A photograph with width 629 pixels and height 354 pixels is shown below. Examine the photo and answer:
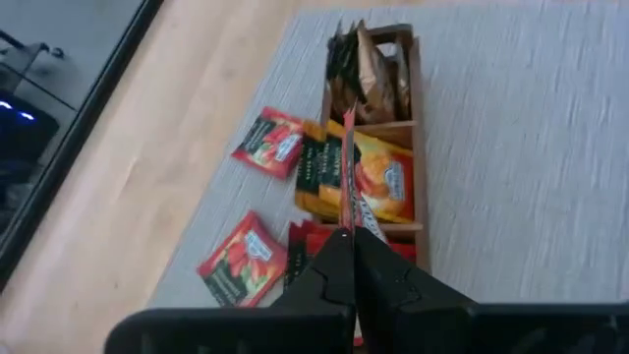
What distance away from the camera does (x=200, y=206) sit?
32.3 cm

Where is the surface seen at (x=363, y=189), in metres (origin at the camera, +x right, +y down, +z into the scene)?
(0.032, 0.006, 0.222)

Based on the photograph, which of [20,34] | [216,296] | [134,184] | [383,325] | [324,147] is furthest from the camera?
[20,34]

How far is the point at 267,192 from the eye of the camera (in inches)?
11.92

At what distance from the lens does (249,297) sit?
0.263 meters

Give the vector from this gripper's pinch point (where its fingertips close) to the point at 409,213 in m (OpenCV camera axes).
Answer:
(0.054, 0.004, 0.111)

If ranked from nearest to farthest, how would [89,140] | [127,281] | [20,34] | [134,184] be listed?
[127,281]
[134,184]
[89,140]
[20,34]

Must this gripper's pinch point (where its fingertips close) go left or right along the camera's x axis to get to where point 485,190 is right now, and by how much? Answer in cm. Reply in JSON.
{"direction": "right", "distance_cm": 11.7}

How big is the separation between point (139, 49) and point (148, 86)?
0.096 meters

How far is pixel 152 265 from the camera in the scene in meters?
0.314

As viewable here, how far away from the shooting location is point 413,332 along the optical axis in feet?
0.173

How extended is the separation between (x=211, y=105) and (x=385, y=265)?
355 mm

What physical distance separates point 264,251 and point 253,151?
0.107 metres

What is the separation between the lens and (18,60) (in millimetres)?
2450

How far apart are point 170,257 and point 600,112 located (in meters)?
0.383

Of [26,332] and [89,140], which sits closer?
[26,332]

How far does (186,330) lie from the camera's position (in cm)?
3.5

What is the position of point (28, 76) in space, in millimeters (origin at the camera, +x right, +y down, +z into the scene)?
(-2367, -850, 2579)

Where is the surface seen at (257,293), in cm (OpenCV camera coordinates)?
(-4.9, 9.3, 26.1)

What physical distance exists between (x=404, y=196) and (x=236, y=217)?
0.161 m

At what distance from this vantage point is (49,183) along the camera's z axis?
406mm

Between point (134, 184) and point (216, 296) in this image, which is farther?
point (134, 184)

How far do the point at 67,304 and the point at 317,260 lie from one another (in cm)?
37.8

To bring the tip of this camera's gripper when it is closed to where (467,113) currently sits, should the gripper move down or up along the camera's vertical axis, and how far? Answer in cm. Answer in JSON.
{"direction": "up", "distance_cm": 7.5}

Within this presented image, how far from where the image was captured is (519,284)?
0.208 m

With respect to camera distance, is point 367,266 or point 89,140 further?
point 89,140

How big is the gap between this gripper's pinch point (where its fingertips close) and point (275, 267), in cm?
16.7
